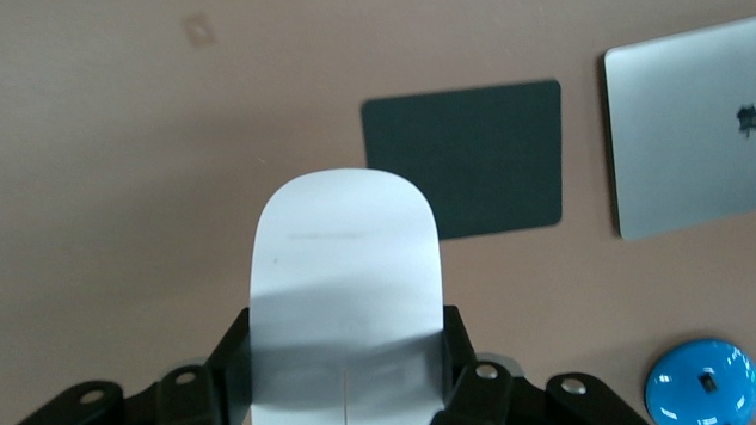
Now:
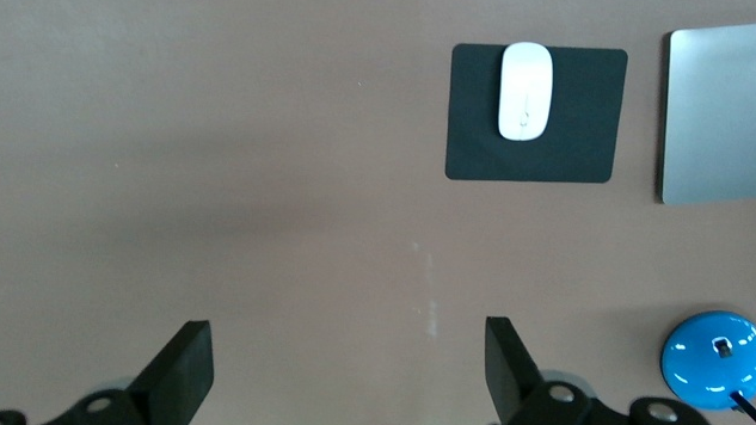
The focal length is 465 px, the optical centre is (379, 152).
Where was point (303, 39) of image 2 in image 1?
[187, 120]
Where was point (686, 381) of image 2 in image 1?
[674, 416]
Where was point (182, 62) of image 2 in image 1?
[51, 165]
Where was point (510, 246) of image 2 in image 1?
[462, 307]
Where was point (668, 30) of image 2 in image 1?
[601, 49]
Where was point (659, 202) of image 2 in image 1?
[618, 237]
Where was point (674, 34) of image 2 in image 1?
[607, 54]
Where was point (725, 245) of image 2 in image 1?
[696, 270]
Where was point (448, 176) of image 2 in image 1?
hidden
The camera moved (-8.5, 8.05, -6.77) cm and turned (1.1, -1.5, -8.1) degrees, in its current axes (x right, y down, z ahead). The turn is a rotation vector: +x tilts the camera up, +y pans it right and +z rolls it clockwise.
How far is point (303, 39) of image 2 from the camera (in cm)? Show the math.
Same point in image 1: (187, 120)
Lens distortion: small
With the camera's turn undone = (187, 120) rotated by (-1.1, 1.5, 8.1) degrees = (207, 104)
Disparity in x = 207 - 303 = -96 px
Pixels from centre = 207 - 379 = -172 px
Depth = (focal length * move right - pixels from centre * move ahead) / disparity = (465 * (-8.5) - (-172) * (-6.77)) / (-96) = (-3952.5 - 1164.44) / (-96) = -5116.94 / (-96) = 53.3 cm
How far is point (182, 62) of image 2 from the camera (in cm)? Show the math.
Same point in image 1: (51, 165)
Lens distortion: small
With the camera's turn undone = (51, 165) rotated by (-1.1, 1.5, 8.1) degrees = (70, 129)
Disparity in x = 70 - 182 = -112 px
Pixels from centre = 70 - 379 = -309 px
Depth = (focal length * move right - pixels from centre * move ahead) / disparity = (465 * (-8.5) - (-309) * (-6.77)) / (-112) = (-3952.5 - 2091.93) / (-112) = -6044.43 / (-112) = 54.0 cm
